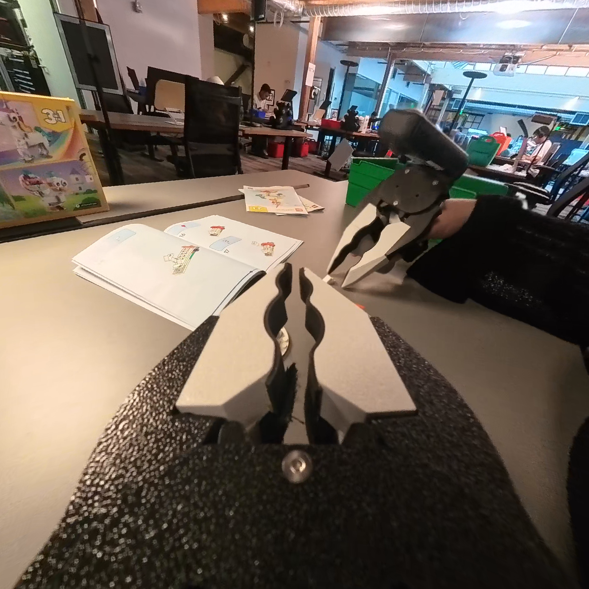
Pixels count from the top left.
> Is the surface at <340, 127> or is the surface at <499, 391> the farther one from the camera?
It's the surface at <340, 127>.
> Is the surface at <272, 397> or is the surface at <362, 13> the farther one from the camera?
It's the surface at <362, 13>.
> Is the surface at <131, 228> or is the surface at <78, 168> the farther one from the camera?
It's the surface at <78, 168>.
> So how far away from us is the surface at <506, 306> in this picture? Give it in centimeters. No need to be exact.
I'd say 31 cm.
